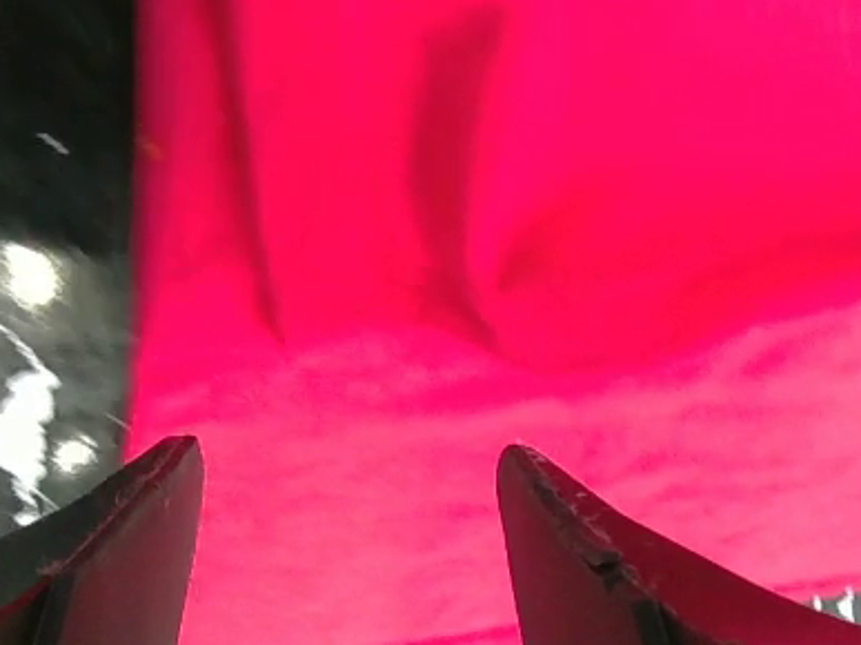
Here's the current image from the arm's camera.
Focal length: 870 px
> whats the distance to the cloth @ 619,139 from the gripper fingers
7.9 cm.
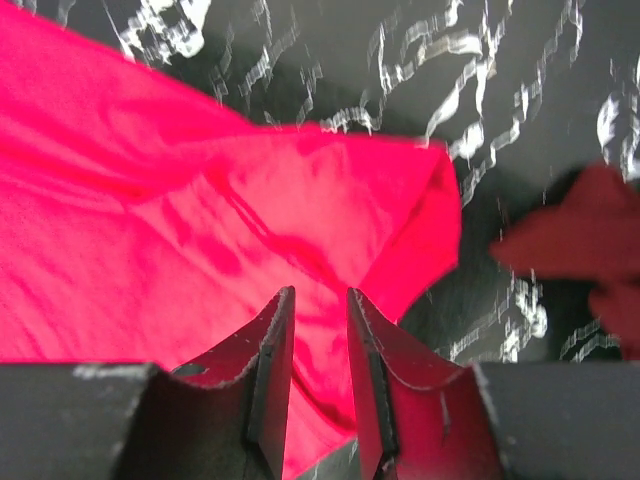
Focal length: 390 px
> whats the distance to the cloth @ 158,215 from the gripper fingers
18.5 cm.
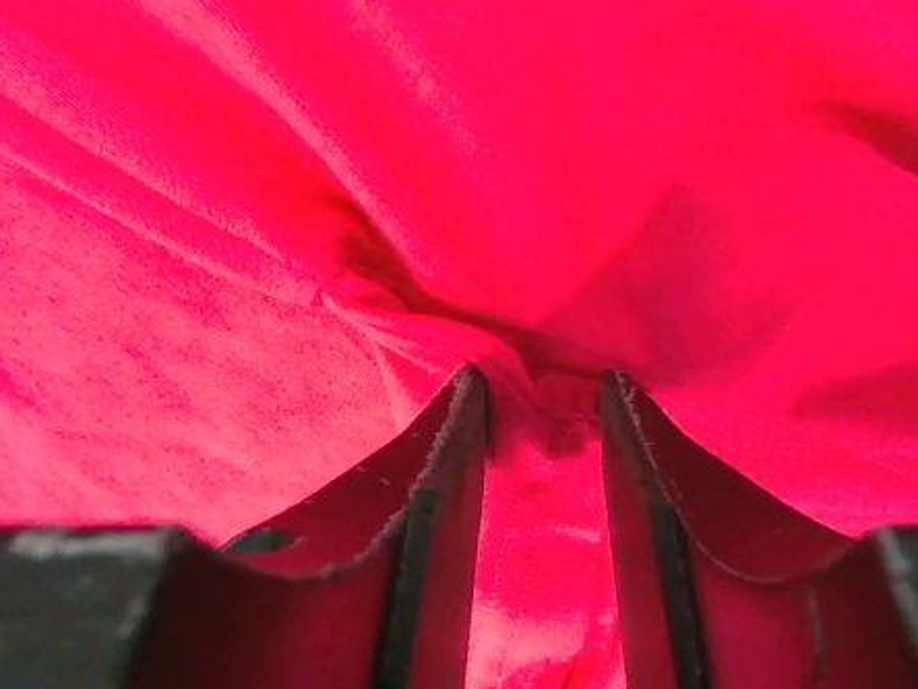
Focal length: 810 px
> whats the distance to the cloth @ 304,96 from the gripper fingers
6.5 cm.
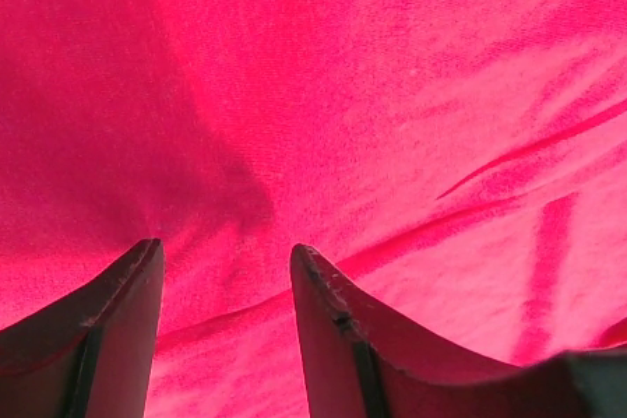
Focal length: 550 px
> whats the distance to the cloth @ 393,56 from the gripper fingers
7.1 cm.
